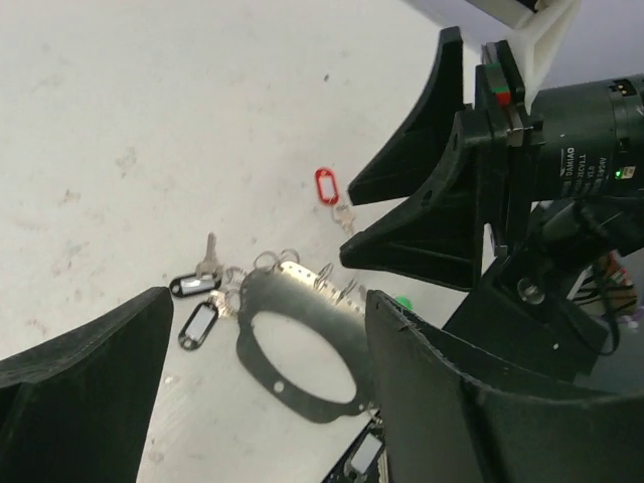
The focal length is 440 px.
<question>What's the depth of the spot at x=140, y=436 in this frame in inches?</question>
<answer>4.5 inches</answer>
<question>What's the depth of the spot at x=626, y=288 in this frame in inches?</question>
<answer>20.8 inches</answer>
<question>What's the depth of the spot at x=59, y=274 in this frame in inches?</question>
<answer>14.6 inches</answer>
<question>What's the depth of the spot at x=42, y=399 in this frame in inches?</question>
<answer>2.7 inches</answer>
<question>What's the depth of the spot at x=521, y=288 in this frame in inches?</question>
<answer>18.9 inches</answer>
